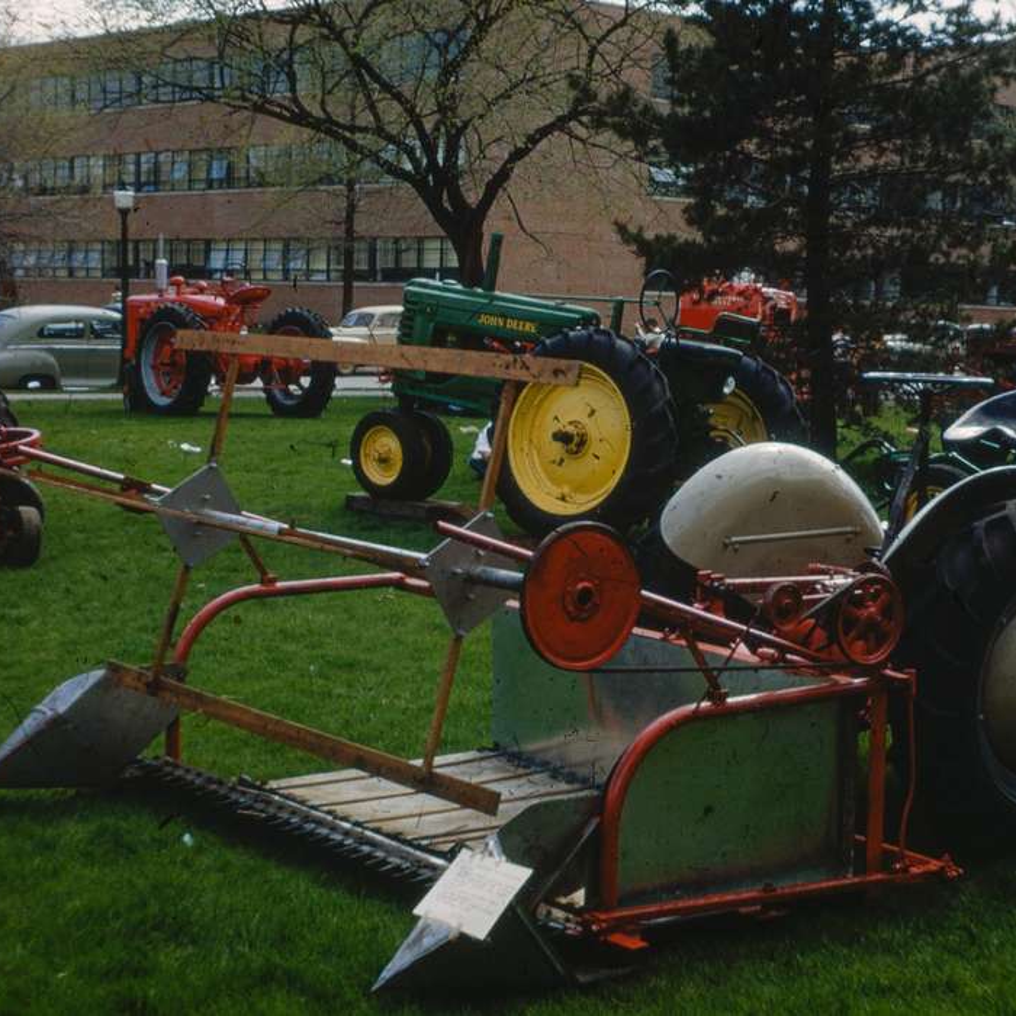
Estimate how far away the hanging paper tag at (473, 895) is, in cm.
437.1
